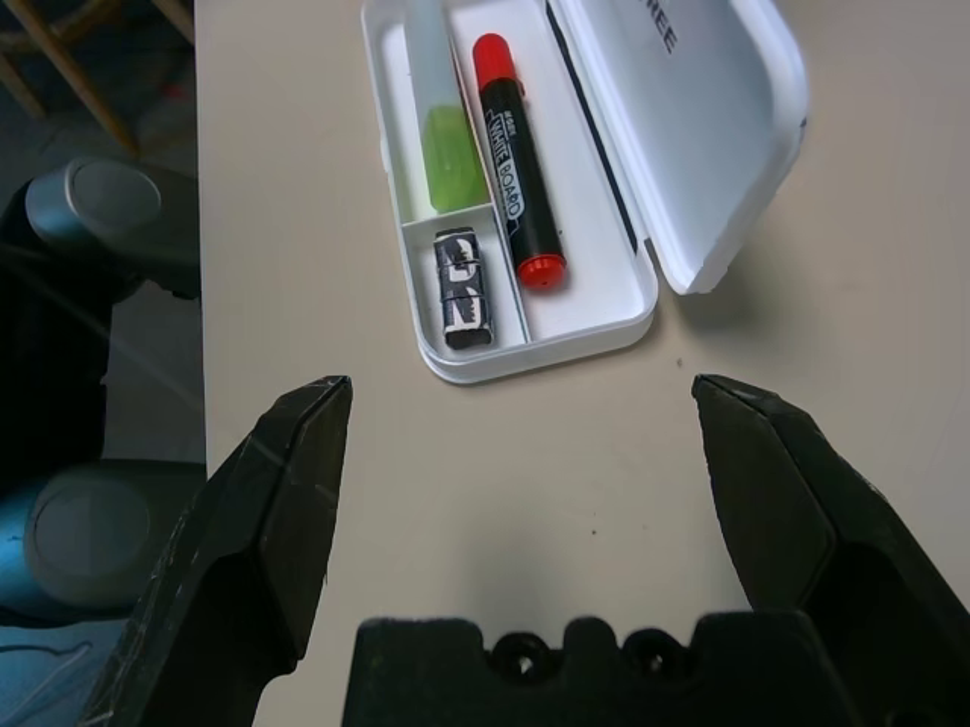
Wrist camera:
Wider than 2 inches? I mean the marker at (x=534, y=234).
no
